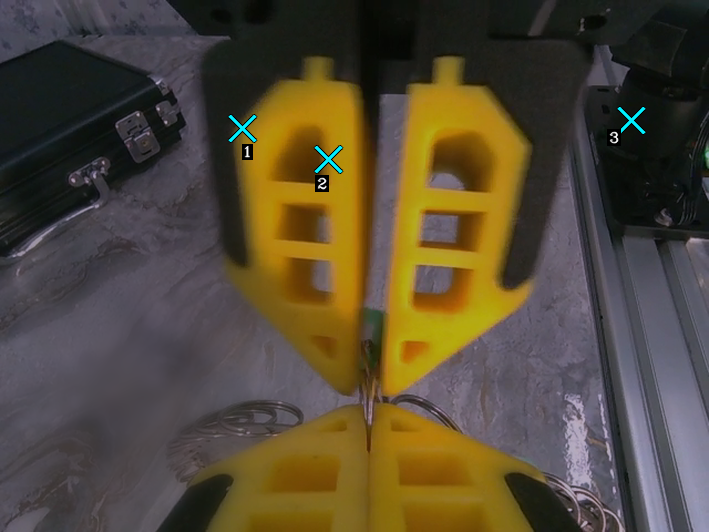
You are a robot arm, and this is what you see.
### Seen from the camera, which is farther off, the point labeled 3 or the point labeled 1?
the point labeled 3

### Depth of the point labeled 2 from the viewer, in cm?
roughly 7.3 cm

